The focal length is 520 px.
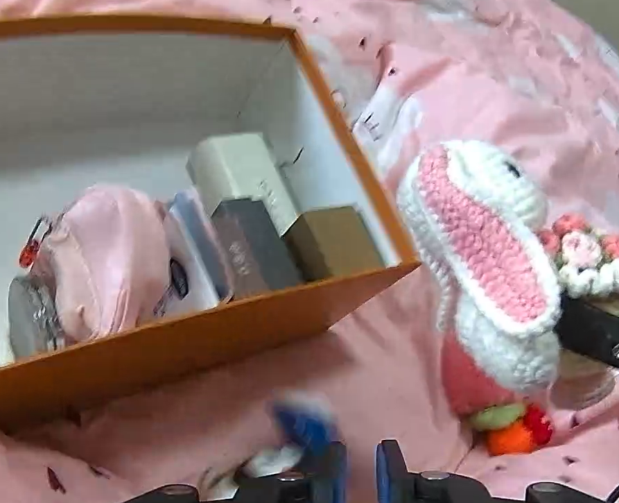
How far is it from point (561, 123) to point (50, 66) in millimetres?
561

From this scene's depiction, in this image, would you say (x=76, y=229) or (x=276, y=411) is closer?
(x=76, y=229)

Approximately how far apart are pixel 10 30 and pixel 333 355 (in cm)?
32.9

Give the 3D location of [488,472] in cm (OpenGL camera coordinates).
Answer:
(13.8, -17.0, -35.8)

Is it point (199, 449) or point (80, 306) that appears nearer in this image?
point (80, 306)

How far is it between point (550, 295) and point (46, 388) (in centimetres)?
22.0

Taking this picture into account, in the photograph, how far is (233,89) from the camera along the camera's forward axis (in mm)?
433

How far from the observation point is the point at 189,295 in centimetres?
25.1

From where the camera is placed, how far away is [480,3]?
3.122ft

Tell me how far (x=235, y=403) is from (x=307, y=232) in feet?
0.401

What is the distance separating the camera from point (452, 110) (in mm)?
528

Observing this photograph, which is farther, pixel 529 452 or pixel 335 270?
pixel 529 452

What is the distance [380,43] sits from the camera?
1.920 feet

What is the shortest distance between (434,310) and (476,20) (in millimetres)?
748

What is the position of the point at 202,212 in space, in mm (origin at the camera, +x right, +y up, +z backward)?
(-58, 22, -276)

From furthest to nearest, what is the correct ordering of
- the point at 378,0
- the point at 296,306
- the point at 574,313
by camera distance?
the point at 378,0, the point at 296,306, the point at 574,313

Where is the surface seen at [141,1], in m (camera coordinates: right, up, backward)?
(-0.171, 0.254, -0.458)

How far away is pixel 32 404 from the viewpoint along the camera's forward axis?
0.747ft

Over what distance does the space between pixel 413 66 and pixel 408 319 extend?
31.5cm

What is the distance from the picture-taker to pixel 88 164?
0.373m

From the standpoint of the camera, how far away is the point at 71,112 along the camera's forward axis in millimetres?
362

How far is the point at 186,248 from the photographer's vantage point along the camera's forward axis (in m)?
0.254

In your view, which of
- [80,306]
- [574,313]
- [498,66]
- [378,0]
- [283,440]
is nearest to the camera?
[574,313]
